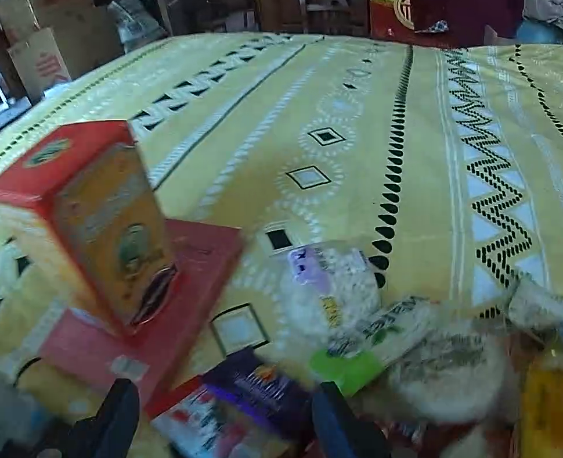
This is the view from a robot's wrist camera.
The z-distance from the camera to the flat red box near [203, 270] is 28.1 cm.
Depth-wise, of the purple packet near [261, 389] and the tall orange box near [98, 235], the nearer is the tall orange box.
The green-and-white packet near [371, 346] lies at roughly 20.1 cm from the camera.
